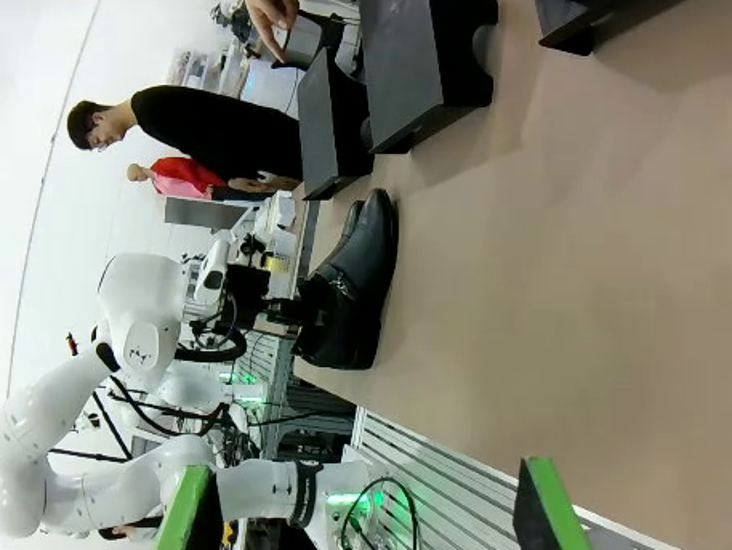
<question>From the camera's point of view, is the surface at (596, 425) or the surface at (502, 233) farther away? Answer in a sentence.</question>
<answer>Depth comparison of the surface at (502, 233) and the surface at (596, 425): the farther is the surface at (502, 233).</answer>
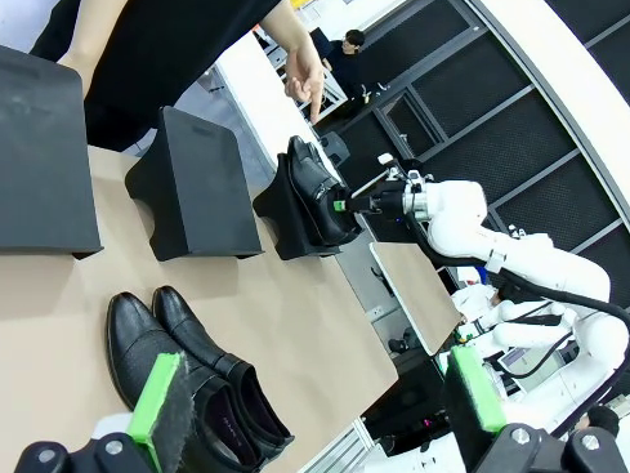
<question>From the camera's point of view, is the surface at (419, 219) or the surface at (503, 68) farther away? Answer in a sentence.</question>
<answer>Depth comparison of the surface at (503, 68) and the surface at (419, 219): the farther is the surface at (503, 68).</answer>
